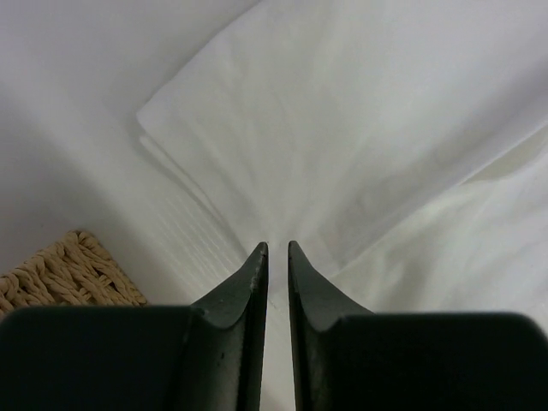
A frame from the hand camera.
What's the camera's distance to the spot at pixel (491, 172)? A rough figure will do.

18 cm

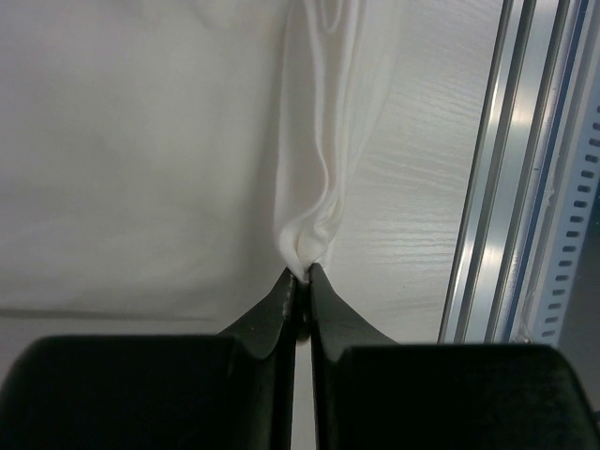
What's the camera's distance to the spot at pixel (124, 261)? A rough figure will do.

14 cm

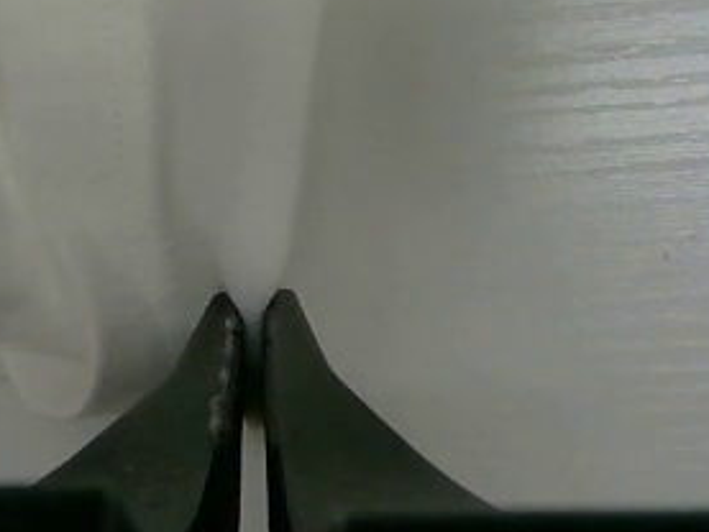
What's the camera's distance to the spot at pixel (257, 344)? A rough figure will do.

13 cm

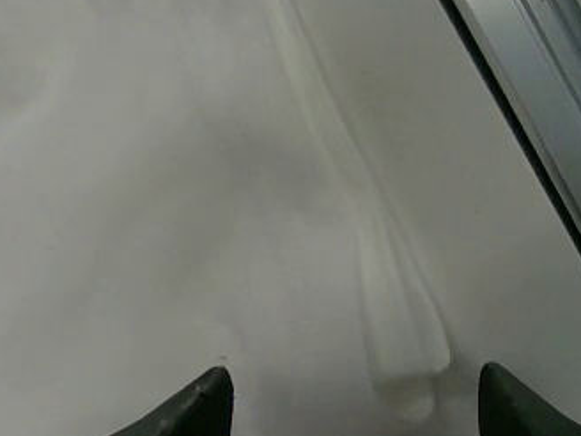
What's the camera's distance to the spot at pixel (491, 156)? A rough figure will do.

14 cm

